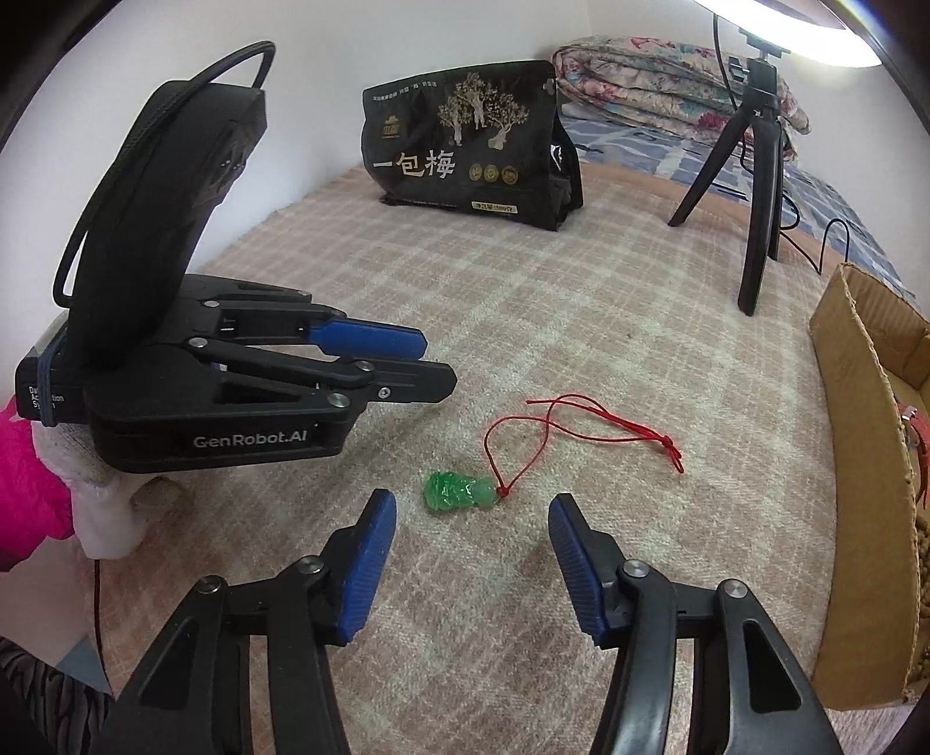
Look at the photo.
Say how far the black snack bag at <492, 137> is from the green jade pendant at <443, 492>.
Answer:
28.5 centimetres.
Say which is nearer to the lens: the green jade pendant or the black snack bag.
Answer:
The green jade pendant.
